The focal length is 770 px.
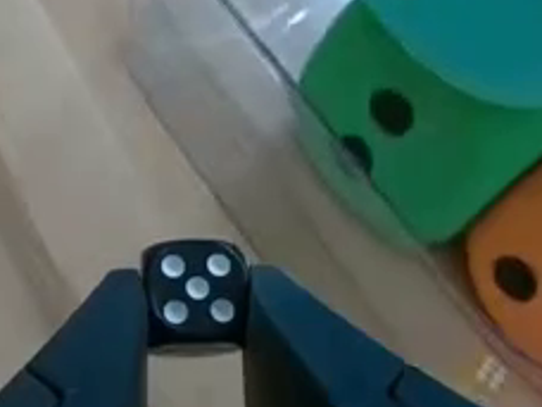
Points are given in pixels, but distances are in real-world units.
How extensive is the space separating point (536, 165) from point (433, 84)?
0.047 meters

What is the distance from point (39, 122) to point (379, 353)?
231mm

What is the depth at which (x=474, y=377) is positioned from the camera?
29.3cm

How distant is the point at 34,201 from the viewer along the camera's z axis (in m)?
0.269

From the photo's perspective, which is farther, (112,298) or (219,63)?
(219,63)

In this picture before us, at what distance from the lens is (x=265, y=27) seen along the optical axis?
348 millimetres

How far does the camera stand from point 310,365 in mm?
80

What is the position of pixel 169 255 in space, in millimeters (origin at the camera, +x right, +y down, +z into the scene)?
(-14, 7, 104)

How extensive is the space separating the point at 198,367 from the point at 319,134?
97 mm

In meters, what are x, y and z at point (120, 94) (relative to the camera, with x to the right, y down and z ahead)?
(-0.061, -0.044, 0.305)

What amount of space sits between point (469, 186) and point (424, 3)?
0.068m

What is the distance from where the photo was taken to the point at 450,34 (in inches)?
8.73

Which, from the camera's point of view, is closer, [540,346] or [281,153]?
[540,346]

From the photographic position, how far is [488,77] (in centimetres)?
22.4

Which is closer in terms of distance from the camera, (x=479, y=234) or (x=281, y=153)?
(x=479, y=234)

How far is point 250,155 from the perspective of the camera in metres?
0.311

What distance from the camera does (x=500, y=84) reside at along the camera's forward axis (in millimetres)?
223

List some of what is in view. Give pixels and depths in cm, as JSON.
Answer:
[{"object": "tiny black die", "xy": [198, 293], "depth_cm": 10.2}]
